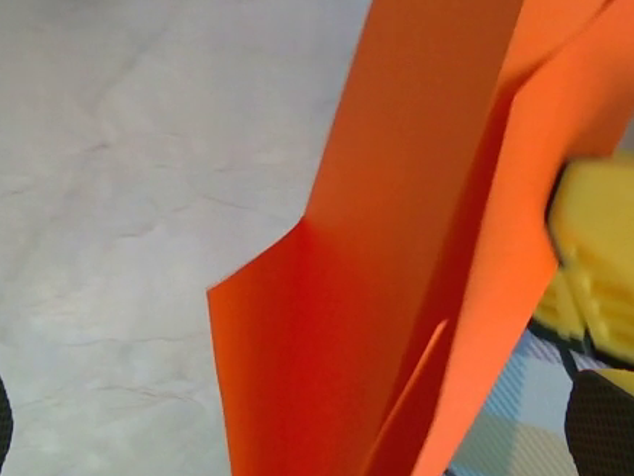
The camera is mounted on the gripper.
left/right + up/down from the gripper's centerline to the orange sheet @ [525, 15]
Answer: right 0.048 m and up 0.053 m
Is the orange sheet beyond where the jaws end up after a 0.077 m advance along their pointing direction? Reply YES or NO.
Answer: NO
